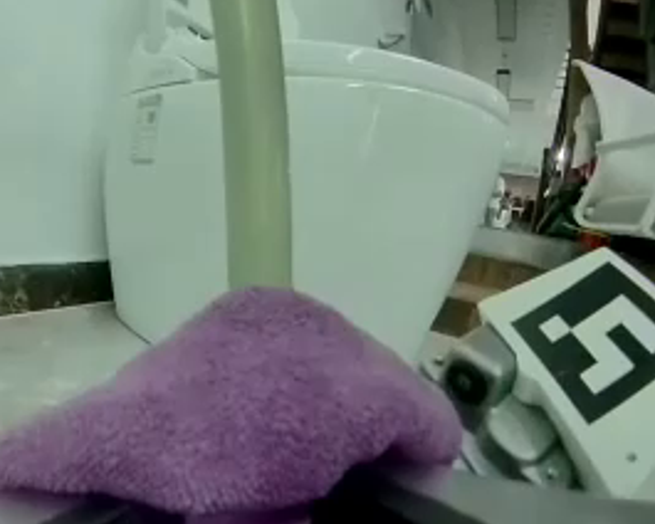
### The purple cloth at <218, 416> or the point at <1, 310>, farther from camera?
The point at <1, 310>.

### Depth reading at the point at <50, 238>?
21.3 inches.

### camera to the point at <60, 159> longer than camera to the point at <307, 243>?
Yes.

